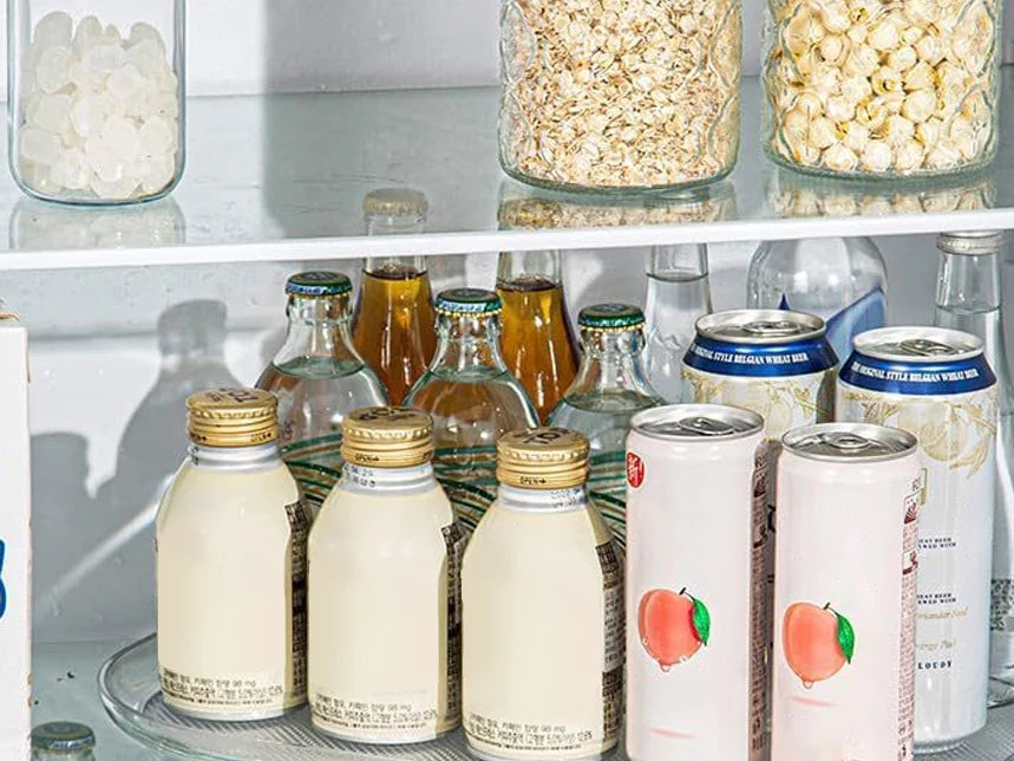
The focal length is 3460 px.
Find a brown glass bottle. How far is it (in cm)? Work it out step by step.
Location: (394, 296)
Edges: (394, 189), (394, 404)
Size in the image = 404 - 189 = 215 px
Actual size ≈ 9.6 cm
Depth = focal length × actual size / size in the image = 3460 × 9.6 / 215 = 154.5 cm
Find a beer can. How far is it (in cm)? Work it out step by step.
Location: (950, 503)
Edges: (918, 326), (965, 735)
Size in the image = √((965 - 918)² + (735 - 326)²) = 412 px
Actual size ≈ 16.8 cm
Depth = focal length × actual size / size in the image = 3460 × 16.8 / 412 = 141.1 cm
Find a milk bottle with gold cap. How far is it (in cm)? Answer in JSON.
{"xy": [541, 612], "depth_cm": 139.1}
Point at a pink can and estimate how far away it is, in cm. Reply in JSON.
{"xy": [843, 605], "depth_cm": 135.5}
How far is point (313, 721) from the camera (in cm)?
144.0
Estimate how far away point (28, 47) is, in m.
1.39
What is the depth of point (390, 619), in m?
1.41
